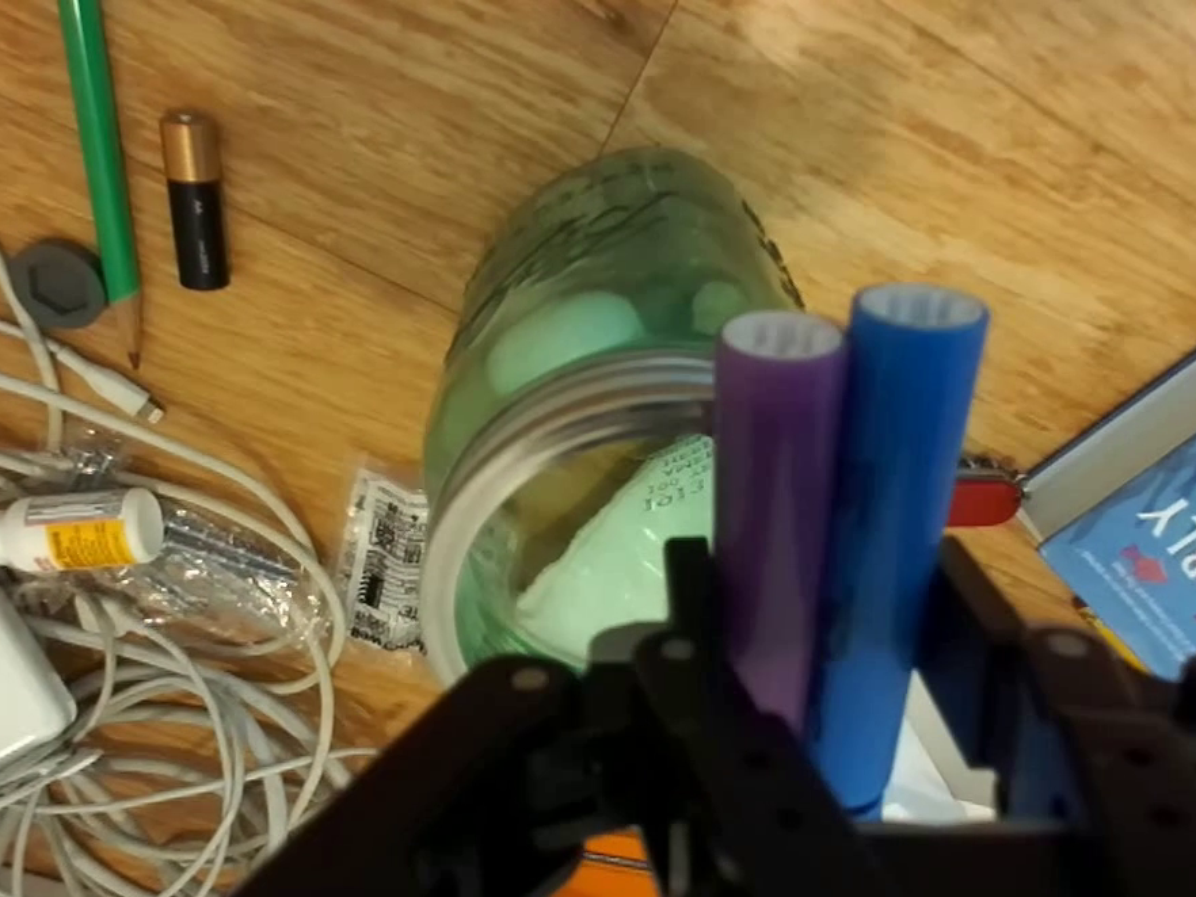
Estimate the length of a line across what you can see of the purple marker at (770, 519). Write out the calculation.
Real size ≈ 1.5 cm
Opposite edges: (714, 517), (828, 523)
Size in the image = sqrt((828 - 714)^2 + (523 - 517)^2) = 114 px
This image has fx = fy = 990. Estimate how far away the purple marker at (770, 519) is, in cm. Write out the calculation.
Distance = focal length * real size / size in the image = 990 * 1.5 / 114 = 13.0 cm
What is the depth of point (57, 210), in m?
0.298
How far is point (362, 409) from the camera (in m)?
0.331
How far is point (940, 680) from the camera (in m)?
0.156
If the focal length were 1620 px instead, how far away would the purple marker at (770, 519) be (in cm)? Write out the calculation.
Distance = focal length * real size / size in the image = 1620 * 1.5 / 114 = 21.3 cm
